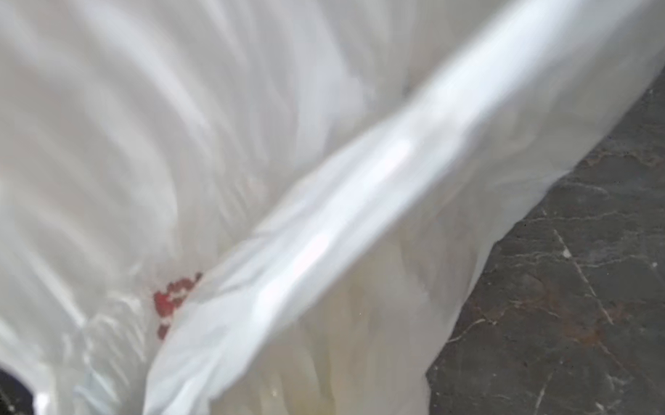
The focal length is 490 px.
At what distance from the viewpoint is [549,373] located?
0.299 meters

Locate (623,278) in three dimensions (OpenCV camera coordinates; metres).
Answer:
(0.129, 0.029, 0.276)

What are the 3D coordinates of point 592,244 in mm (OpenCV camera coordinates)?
(122, 16, 287)

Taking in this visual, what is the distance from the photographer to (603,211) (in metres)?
0.285

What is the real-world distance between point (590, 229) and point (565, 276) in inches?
1.01

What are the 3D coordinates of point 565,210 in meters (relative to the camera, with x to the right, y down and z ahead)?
(0.114, 0.000, 0.298)

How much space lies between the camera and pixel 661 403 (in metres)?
0.263

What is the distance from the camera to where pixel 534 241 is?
30.9 cm

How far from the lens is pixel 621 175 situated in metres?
0.279

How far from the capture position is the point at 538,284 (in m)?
0.306

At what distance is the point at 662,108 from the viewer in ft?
0.880

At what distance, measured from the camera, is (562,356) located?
0.967ft

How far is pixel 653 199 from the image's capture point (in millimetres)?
269
